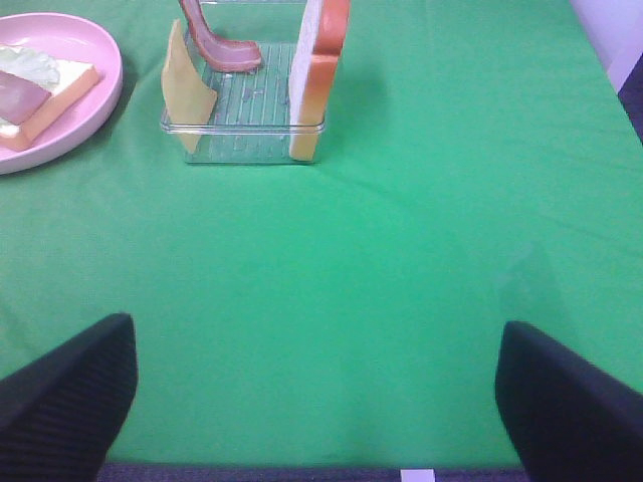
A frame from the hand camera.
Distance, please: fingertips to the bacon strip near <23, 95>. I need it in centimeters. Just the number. 42.9
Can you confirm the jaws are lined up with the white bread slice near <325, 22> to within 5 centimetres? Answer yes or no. no
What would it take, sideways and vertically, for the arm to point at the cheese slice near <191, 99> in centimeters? 10.5 left, 1.6 up
